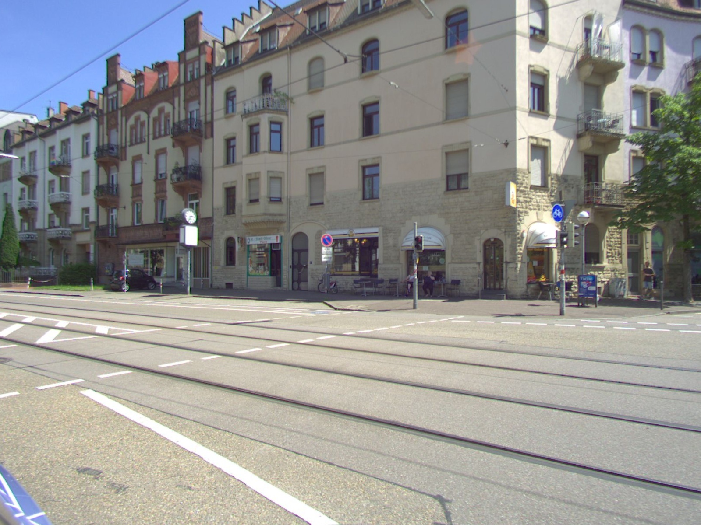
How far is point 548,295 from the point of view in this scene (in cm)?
2058

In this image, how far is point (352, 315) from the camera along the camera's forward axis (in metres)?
16.9

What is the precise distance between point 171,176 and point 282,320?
24779 millimetres

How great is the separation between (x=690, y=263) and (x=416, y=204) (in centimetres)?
1240

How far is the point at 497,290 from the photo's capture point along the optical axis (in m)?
20.6

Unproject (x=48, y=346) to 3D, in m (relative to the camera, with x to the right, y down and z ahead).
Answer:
(-6.06, 1.65, 8.72)

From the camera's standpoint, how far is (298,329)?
11571 millimetres

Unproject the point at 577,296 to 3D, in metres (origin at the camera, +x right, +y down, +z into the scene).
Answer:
(11.06, 1.60, 21.40)

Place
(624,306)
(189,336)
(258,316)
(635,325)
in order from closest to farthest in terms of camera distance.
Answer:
(189,336)
(635,325)
(258,316)
(624,306)

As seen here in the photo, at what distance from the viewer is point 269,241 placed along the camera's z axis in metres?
28.0

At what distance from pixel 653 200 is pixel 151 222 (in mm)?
34757

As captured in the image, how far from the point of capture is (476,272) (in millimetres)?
20802

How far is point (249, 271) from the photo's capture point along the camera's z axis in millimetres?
29280

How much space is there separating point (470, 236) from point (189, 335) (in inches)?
576

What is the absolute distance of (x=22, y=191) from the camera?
166ft

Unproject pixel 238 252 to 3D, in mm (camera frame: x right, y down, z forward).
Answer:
(-7501, -657, 28994)

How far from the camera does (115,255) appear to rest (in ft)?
127

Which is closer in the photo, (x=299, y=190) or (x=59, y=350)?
(x=59, y=350)

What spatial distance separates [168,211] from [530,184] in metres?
26.9

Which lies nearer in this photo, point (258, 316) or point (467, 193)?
point (258, 316)

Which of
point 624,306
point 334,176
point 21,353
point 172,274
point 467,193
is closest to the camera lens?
point 21,353

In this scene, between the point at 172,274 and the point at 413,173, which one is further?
the point at 172,274

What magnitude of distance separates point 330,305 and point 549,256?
423 inches
